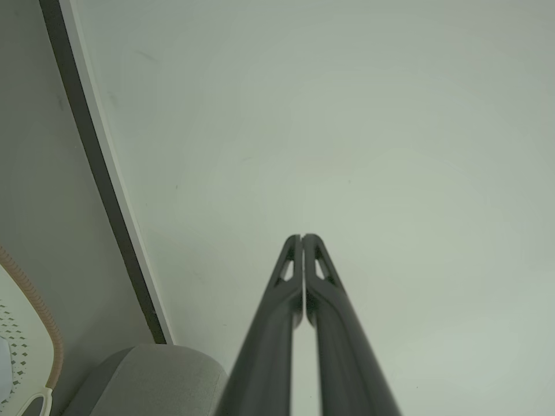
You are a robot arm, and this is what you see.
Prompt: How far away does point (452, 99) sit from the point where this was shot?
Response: 0.558 m

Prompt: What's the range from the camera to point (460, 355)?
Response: 0.888 m

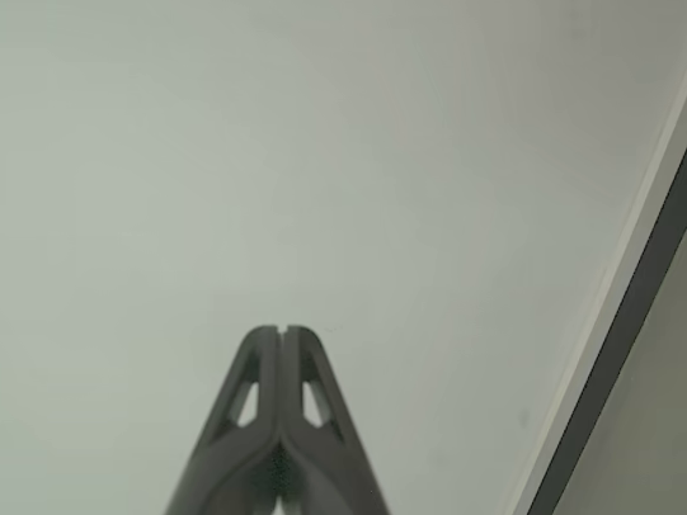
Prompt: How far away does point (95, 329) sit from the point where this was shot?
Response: 0.693 m

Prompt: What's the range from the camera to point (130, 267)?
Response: 0.663 m

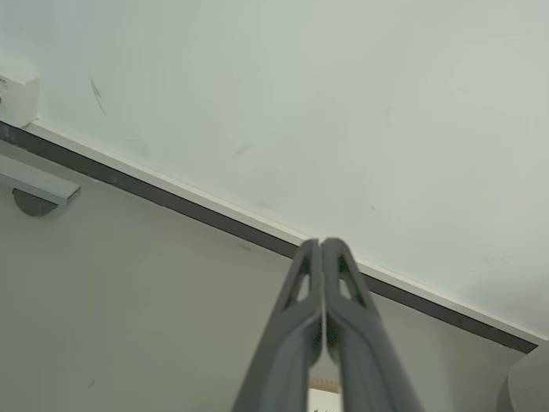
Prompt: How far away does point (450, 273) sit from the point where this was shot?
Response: 0.798 m

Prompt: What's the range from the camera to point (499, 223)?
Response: 0.710 m

